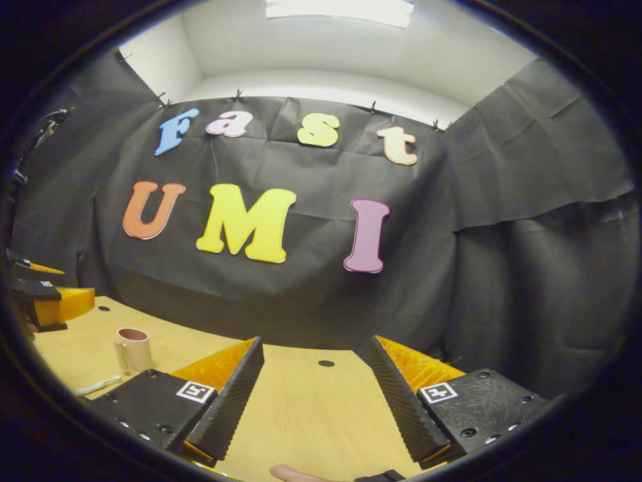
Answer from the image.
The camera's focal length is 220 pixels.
Pixel (336,84): how much farther than pixel (473,160) in cm?
Approximately 43.4 centimetres.
At what distance from the camera does pixel (197,289) appear in cm?
It's 68.1 centimetres away.
what's the real distance pixel (482,185) to pixel (336,84)
Measure in cm.
It's about 123.8 centimetres.
Let me know the depth of pixel (424,330). Measure in cm.
Maybe 69.4 centimetres.
How far does pixel (457,291) lie from the point of view of this shot in cm?
69.2 centimetres, roughly.
I'd like the distance from the camera to pixel (272,229). Measure in cm.
76.4 centimetres.
For this image, determine the depth of pixel (482,185). Measure in cm.
Depth: 64.2 centimetres.
